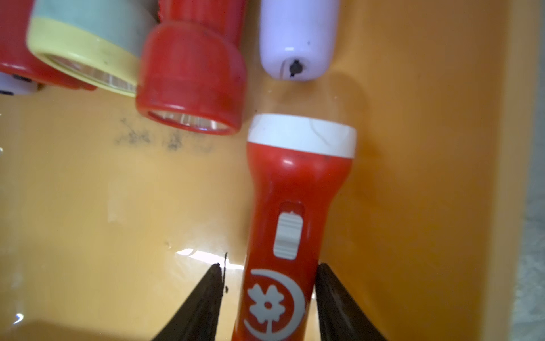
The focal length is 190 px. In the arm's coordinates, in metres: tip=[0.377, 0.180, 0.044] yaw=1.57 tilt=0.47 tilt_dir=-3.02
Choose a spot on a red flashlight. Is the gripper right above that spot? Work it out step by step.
Red flashlight: pixel (192, 81)
Spot straight below the gripper: (270, 278)
Gap right in the picture ≈ -0.034 m
Gap up in the picture ≈ 0.086 m
Picture right, in the arm's axes = (cos(yaw), sin(yaw)) = (cos(1.57), sin(1.57)) = (0.001, 1.000)
Picture up, in the arm's axes = (-sin(yaw), cos(yaw)) = (-1.000, 0.001)
Move = gap right × picture right + gap up × picture up = -0.034 × (0.001, 1.000) + 0.086 × (-1.000, 0.001) = (-0.086, -0.034) m
Goal = tip + move = (0.377, 0.180) + (-0.086, -0.034) = (0.291, 0.146) m
Distance to move = √((-0.086)² + (-0.034)²) = 0.092 m
Lined up (within 0.02 m)? 0.092 ≥ 0.02, so no
